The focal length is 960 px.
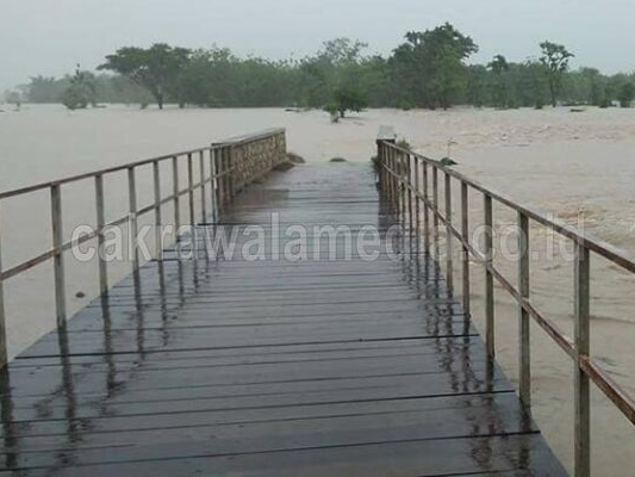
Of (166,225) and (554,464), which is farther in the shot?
(166,225)

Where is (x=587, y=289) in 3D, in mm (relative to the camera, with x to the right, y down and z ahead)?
(818, 153, 2883)

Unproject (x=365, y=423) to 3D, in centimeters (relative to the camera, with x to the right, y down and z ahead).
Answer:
(18, 71, 368)

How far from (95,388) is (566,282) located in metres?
6.44

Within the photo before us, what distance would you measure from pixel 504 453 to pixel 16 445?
1.76 m

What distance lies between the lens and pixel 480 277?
10227 mm

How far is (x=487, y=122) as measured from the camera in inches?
2049

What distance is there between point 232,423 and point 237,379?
59 centimetres

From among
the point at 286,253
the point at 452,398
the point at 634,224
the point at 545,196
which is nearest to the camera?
the point at 452,398

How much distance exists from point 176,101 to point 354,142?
147 ft

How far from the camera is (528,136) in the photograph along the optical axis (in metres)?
42.1

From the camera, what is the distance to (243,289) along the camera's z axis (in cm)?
651

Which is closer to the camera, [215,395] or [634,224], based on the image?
[215,395]

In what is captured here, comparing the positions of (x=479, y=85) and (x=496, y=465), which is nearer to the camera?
(x=496, y=465)

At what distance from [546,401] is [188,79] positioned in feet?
234

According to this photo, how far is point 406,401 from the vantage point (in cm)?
393

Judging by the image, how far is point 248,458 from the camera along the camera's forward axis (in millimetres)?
3368

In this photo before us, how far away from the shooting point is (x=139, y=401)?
13.3 feet

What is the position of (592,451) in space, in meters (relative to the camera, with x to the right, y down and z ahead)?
(1.49, 1.15, 5.17)

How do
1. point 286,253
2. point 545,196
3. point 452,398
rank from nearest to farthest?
1. point 452,398
2. point 286,253
3. point 545,196

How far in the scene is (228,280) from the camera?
6.86 metres

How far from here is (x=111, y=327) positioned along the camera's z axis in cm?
543

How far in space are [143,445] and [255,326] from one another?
190 centimetres
